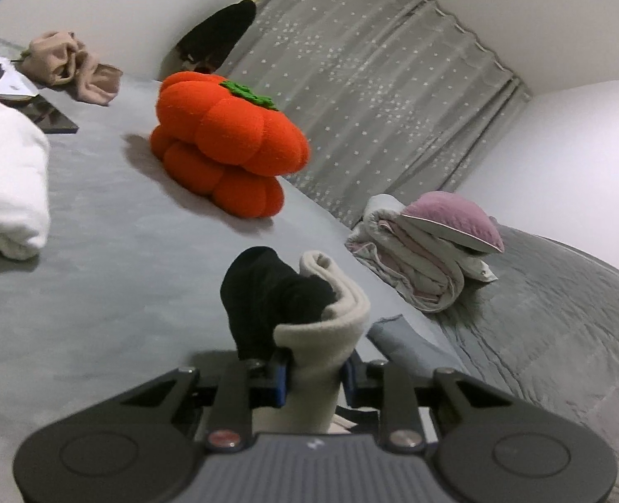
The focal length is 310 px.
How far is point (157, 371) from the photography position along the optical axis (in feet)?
0.688

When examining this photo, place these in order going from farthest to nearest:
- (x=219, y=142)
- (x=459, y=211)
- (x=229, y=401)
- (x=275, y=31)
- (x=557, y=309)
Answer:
(x=275, y=31) > (x=459, y=211) > (x=557, y=309) > (x=219, y=142) > (x=229, y=401)

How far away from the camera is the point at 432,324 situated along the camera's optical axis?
103.0 cm

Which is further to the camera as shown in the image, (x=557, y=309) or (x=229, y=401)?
(x=557, y=309)

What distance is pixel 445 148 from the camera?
7.299 feet

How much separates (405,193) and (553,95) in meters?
1.649

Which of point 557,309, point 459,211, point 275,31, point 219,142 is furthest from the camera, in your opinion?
point 275,31

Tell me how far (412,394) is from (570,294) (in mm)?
1066

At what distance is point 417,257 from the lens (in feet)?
3.633

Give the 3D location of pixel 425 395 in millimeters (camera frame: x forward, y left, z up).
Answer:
(87, -37, -46)

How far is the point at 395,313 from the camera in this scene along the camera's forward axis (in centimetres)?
84.4

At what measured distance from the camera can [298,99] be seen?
7.100ft

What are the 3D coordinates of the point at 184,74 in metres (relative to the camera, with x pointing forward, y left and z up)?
(0.518, 0.252, 0.362)

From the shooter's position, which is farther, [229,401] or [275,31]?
[275,31]

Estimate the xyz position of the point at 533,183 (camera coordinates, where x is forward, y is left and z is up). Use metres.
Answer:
(1.474, -1.323, 0.438)

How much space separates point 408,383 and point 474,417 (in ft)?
0.090

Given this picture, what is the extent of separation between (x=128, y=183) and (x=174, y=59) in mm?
2163

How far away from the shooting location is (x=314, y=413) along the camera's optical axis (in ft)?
0.414

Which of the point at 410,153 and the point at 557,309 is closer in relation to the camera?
the point at 557,309

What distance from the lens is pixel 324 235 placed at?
41.81 inches

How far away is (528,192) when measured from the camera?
1472 mm

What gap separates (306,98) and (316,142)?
14.29 inches

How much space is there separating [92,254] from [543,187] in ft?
6.290
